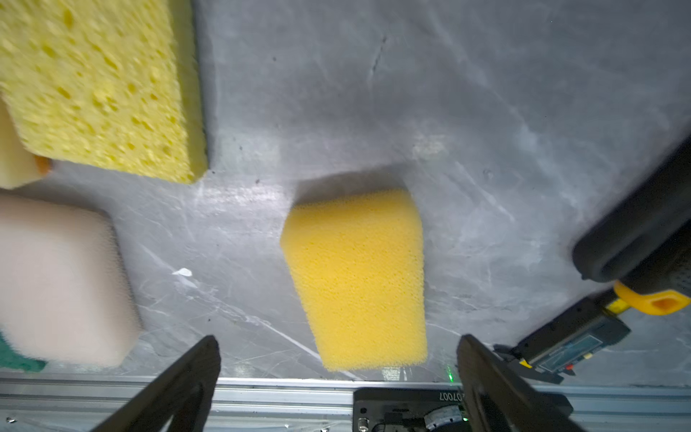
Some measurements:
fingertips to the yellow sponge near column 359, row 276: 42 millimetres
